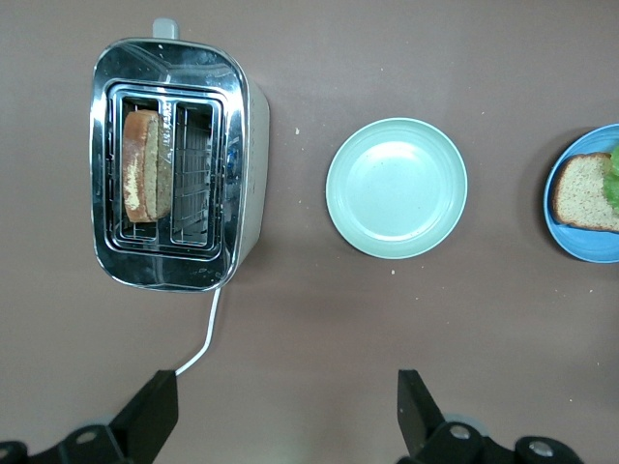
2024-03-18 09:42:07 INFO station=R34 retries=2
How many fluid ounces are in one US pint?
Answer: 16 fluid ounces
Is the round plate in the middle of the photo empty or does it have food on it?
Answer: It is empty.
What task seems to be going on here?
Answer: The robot seems to be making toast or preparing a sandwich.
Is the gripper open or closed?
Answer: The gripper is open, with its two dark fingers spread well apart.
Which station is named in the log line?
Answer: The log line names station R34.
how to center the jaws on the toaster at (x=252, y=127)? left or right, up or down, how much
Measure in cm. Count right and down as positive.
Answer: [-5.2, -15.5]
